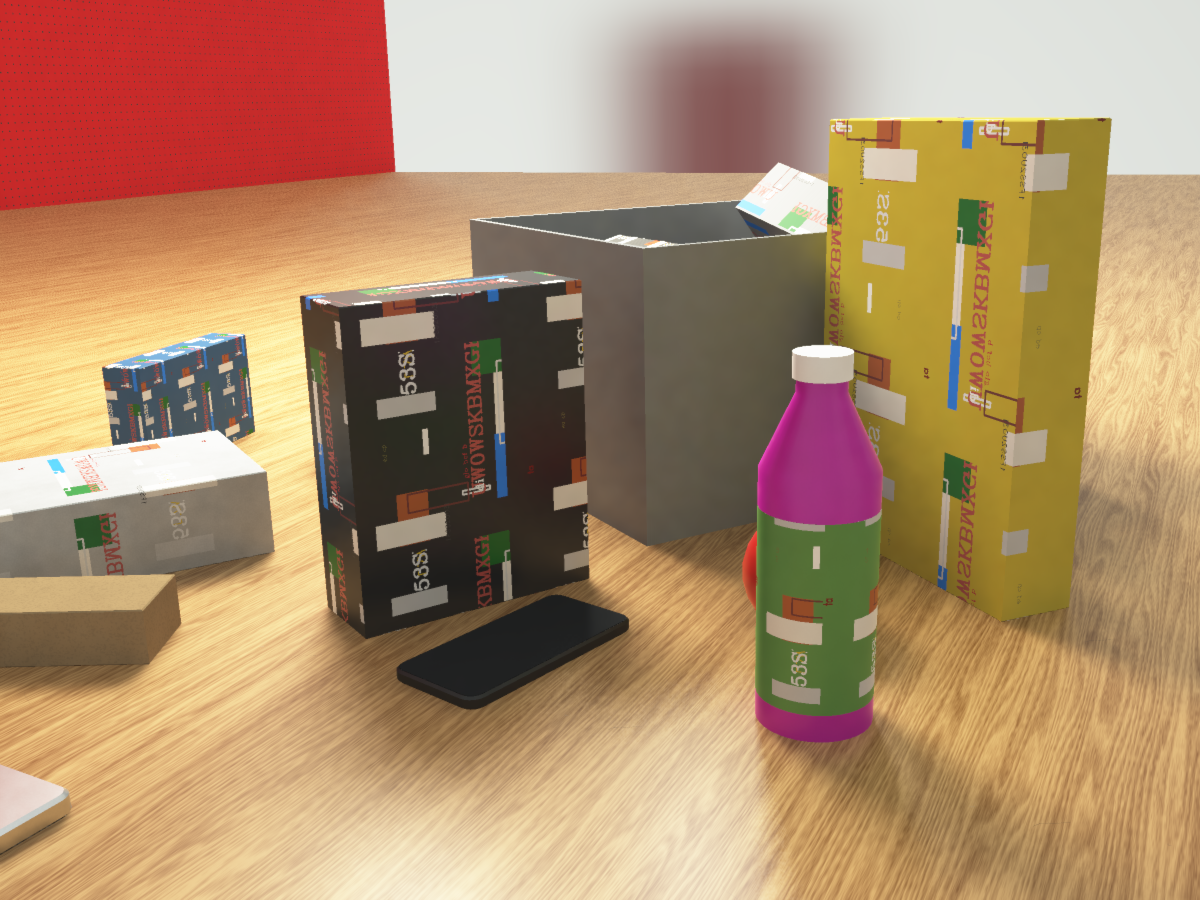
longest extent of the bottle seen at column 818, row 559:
8.0 inches.
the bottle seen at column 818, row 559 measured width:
2.4 inches.
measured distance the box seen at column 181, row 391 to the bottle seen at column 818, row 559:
29.2 inches.
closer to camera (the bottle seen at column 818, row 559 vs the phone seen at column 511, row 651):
The bottle.
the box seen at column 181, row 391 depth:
44.8 inches.
